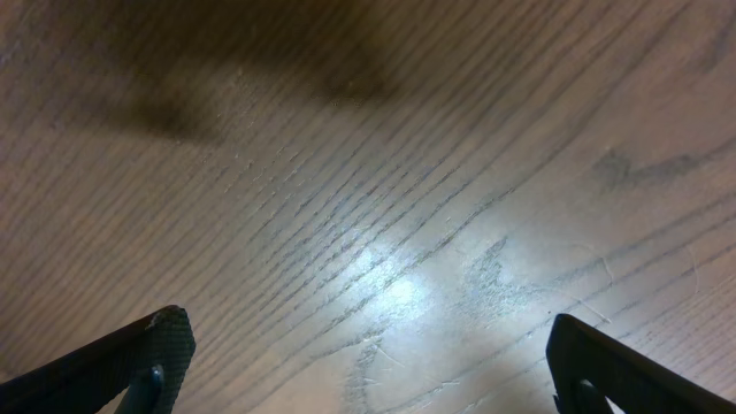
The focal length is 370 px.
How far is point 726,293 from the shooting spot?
183 millimetres

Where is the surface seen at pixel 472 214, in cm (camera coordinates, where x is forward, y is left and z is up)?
(15.9, -4.6, -0.4)

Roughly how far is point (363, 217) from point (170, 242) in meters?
0.082

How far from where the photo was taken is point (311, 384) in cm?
18.7

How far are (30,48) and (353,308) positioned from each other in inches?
6.15

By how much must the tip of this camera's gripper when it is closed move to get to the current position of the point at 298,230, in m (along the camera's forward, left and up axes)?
(0.062, 0.028, 0.024)

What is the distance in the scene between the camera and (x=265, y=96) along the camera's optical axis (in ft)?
0.450

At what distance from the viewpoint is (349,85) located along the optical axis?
0.452 ft

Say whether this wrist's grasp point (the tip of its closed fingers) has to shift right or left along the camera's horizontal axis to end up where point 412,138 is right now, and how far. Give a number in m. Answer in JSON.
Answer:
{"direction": "right", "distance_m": 0.019}

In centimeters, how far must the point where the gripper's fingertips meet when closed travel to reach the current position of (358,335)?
8.8

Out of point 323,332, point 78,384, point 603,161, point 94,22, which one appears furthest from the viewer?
point 323,332

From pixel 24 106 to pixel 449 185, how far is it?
0.161 m

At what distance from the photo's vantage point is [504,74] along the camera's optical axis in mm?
140

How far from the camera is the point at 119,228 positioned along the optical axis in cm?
15.2

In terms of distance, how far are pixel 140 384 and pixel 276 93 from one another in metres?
0.099

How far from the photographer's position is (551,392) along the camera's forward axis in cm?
20.0

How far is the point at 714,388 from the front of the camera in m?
0.206

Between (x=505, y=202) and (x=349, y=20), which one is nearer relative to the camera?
(x=349, y=20)

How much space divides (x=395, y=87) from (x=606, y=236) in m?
0.117

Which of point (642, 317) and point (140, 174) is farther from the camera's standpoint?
point (642, 317)

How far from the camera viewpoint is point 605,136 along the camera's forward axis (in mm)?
151

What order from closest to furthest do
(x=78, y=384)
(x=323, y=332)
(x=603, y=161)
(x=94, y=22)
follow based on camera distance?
(x=78, y=384), (x=94, y=22), (x=603, y=161), (x=323, y=332)

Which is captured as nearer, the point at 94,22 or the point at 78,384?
the point at 78,384

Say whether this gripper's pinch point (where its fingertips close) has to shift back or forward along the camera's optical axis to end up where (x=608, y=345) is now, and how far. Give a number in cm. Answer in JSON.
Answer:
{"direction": "back", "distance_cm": 2.1}

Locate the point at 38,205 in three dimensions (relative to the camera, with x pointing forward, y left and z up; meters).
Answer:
(0.147, 0.130, 0.000)

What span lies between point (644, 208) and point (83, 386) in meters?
0.201

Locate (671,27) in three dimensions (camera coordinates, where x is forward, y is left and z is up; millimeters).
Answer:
(137, -114, 66)
